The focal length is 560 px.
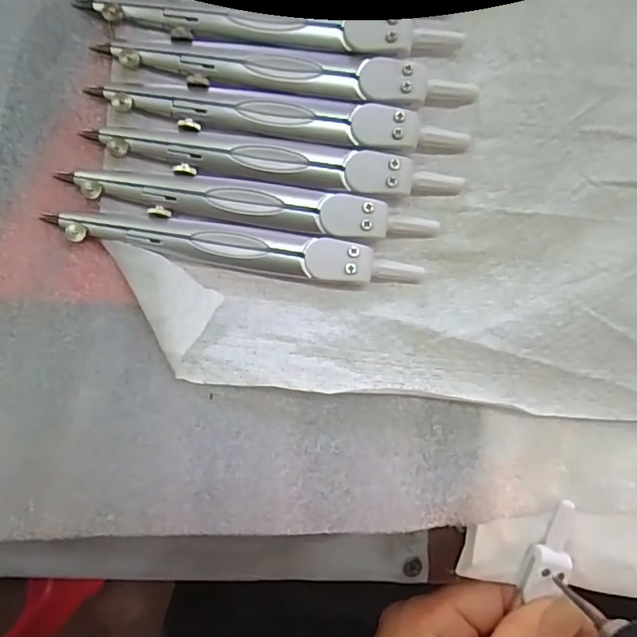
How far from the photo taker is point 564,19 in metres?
0.19

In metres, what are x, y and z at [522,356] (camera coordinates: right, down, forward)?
(0.073, 0.014, 0.200)

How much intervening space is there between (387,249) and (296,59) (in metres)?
0.07

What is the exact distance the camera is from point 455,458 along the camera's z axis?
194mm

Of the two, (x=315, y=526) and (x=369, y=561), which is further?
(x=369, y=561)

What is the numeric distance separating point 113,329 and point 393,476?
106mm

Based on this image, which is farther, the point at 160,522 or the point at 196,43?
the point at 196,43

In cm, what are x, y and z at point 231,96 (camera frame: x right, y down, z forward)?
(-3.0, -7.7, 19.2)

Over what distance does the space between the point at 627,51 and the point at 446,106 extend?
68mm

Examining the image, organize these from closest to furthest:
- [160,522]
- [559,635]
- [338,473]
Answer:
[160,522] → [338,473] → [559,635]

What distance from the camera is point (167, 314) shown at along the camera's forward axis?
176mm

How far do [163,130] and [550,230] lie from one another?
143 millimetres

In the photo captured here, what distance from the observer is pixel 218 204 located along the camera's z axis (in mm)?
193

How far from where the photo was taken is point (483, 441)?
0.20 metres

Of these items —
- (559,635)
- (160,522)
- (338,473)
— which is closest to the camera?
(160,522)

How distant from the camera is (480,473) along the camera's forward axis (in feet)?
0.64

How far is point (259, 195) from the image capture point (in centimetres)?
19.4

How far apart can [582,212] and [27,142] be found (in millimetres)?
199

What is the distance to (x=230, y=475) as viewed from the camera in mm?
163

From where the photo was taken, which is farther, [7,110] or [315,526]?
[7,110]

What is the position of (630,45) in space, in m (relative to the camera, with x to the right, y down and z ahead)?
(0.113, -0.099, 0.202)

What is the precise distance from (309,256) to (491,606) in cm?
14.9

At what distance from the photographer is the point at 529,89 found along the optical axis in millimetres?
196
